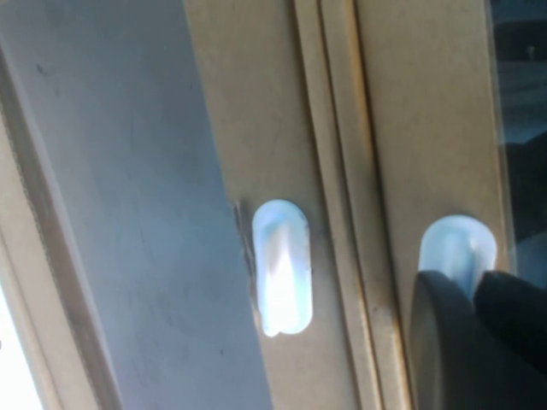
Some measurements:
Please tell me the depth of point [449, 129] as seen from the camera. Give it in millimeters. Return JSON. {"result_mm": 112}
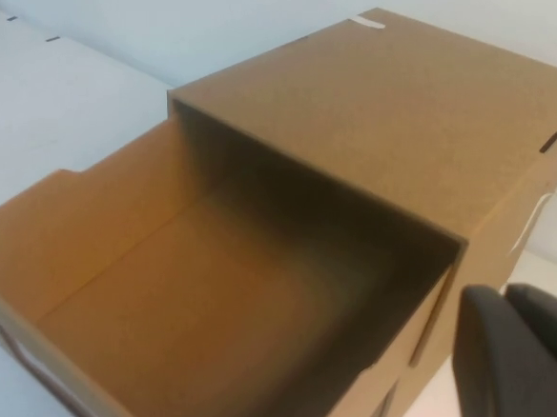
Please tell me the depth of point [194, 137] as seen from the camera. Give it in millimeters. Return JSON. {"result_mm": 544}
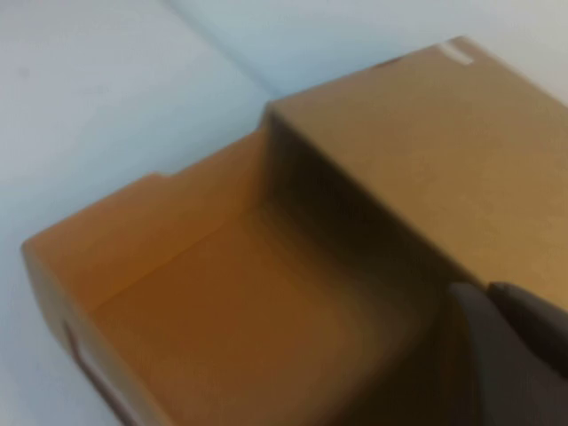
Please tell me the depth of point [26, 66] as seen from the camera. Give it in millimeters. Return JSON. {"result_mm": 683}
